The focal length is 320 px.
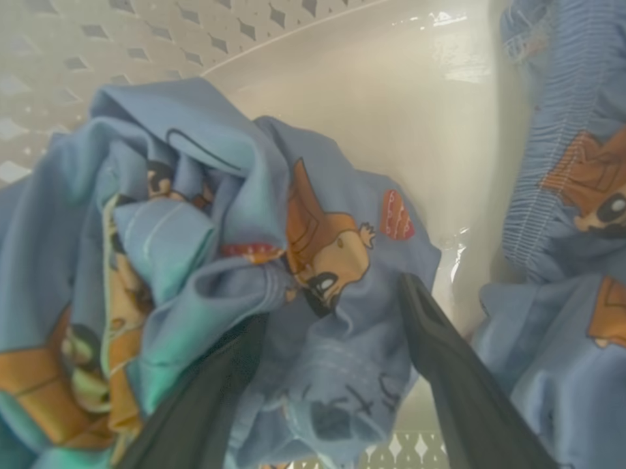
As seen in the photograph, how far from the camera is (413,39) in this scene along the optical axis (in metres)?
0.106

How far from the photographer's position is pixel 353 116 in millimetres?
123

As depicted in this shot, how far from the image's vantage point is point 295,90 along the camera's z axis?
0.123 metres

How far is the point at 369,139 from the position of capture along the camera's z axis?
12.5cm

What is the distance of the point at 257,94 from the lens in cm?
12.6

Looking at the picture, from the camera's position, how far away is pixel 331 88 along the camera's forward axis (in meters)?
0.120

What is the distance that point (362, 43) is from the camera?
0.109 metres

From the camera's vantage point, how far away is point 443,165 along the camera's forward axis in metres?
0.122

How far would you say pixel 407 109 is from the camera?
11.7 centimetres
